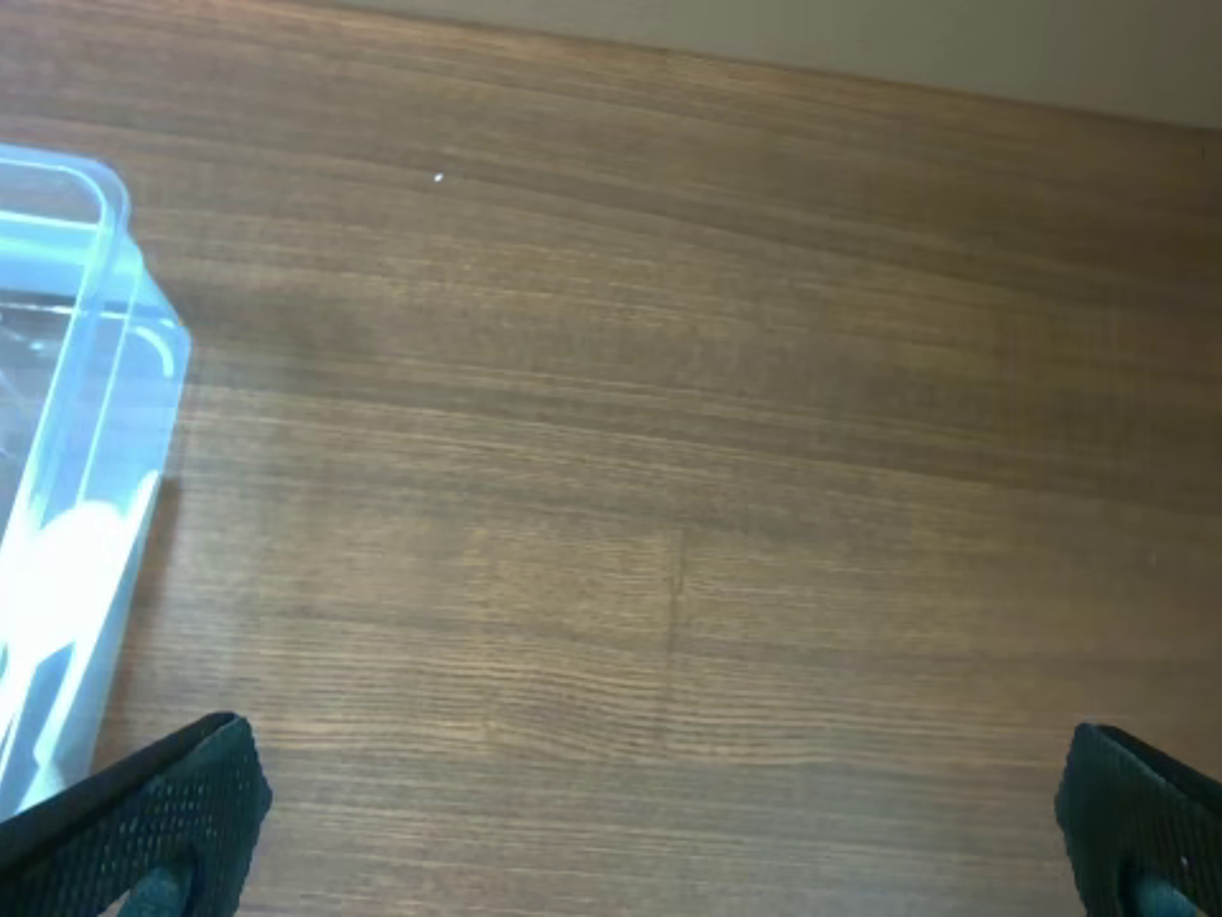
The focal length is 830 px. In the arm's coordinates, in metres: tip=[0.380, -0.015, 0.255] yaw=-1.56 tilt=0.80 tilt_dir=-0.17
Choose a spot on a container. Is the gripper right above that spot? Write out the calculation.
Container: pixel (19, 334)
Going straight down, the gripper lands at: (541, 762)
Error right in the picture: about -0.240 m
Error up in the picture: about 0.176 m
Picture right, in the arm's axes = (cos(yaw), sin(yaw)) = (cos(-1.56), sin(-1.56)) = (0.011, -1.000)
Picture up, in the arm's axes = (-sin(yaw), cos(yaw)) = (1.000, 0.011)
Move = error right * picture right + error up * picture up = -0.240 * (0.011, -1.000) + 0.176 * (1.000, 0.011) = (0.173, 0.242) m
Goal = tip + move = (0.380, -0.015) + (0.173, 0.242) = (0.553, 0.227) m
Length of the move = sqrt(0.173^2 + 0.242^2) = 0.297 m
Lined up (within 0.02 m)? 0.297 >= 0.02, so no
